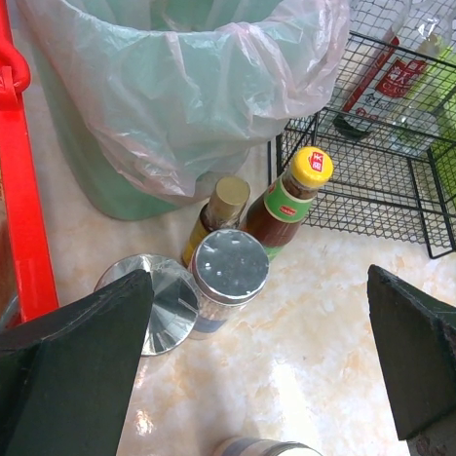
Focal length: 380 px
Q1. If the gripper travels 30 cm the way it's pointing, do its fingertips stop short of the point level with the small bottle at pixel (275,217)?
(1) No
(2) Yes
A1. (1)

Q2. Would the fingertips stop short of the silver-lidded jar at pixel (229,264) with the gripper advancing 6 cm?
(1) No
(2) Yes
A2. (2)

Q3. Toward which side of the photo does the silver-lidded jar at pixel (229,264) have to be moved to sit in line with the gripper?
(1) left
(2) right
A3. (2)

